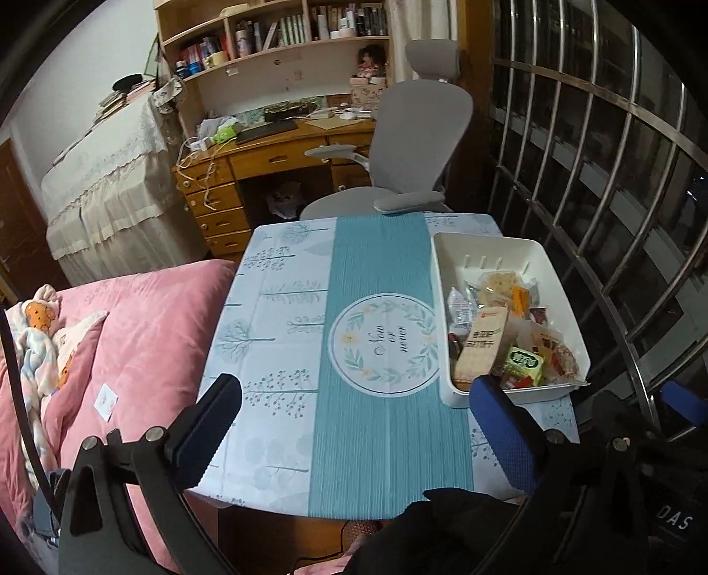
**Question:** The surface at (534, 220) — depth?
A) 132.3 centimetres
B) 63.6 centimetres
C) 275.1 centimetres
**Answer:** B

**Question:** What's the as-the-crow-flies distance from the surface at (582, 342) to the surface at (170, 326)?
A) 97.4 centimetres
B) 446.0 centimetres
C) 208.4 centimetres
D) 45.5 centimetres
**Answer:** A

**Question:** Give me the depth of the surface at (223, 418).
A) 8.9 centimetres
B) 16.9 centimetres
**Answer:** A

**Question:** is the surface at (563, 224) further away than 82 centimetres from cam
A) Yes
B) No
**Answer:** B

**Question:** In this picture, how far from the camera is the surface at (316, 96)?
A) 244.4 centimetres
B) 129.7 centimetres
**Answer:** B

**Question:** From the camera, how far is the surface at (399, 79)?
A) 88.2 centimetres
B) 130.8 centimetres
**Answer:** A

